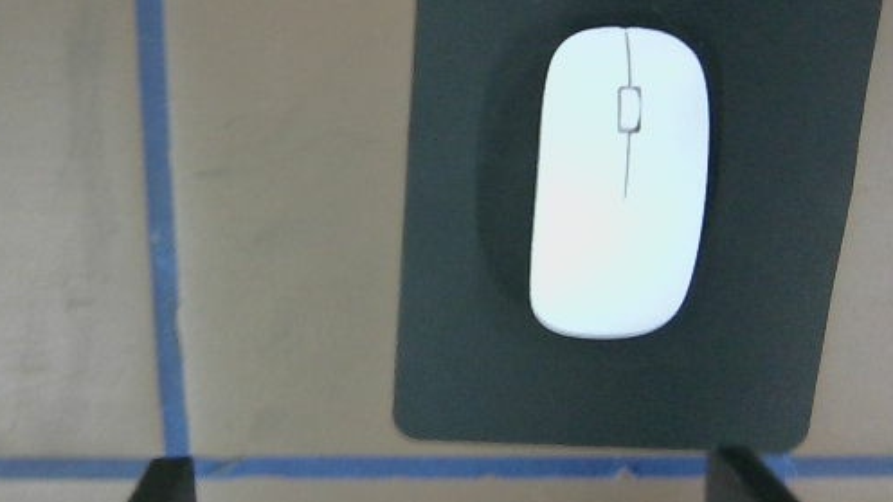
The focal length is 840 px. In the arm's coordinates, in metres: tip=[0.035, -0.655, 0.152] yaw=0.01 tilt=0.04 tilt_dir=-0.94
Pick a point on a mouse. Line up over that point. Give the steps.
Mouse: at (622, 159)
Spot straight below the gripper: (409, 271)
Offset right in the picture: about 0.071 m
Offset up in the picture: about 0.042 m
Picture right, in the arm's axes = (cos(yaw), sin(yaw)) = (cos(0.01), sin(0.01)) = (1.000, 0.010)
Picture up, in the arm's axes = (-sin(yaw), cos(yaw)) = (-0.010, 1.000)
Move = offset right * picture right + offset up * picture up = 0.071 * (1.000, 0.010) + 0.042 * (-0.010, 1.000) = (0.071, 0.043) m
New position = tip + move = (0.035, -0.655) + (0.071, 0.043) = (0.106, -0.612) m
Distance to move = sqrt(0.071^2 + 0.043^2) = 0.083 m
Already lined up (within 0.02 m)? 0.083 >= 0.02, so no
